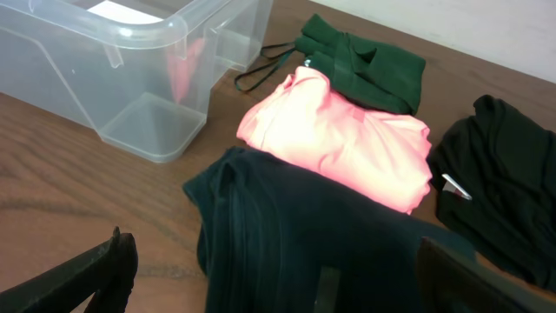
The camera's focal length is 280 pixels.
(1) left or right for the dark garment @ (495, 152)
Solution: right
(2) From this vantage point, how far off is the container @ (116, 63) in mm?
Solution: 175 mm
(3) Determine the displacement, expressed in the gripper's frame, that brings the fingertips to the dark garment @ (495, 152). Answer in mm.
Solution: right 203 mm; down 34 mm; forward 167 mm
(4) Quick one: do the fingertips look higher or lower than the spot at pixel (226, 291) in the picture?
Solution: higher
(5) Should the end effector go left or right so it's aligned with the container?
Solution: left
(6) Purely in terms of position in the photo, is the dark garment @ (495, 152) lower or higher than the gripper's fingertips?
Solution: higher
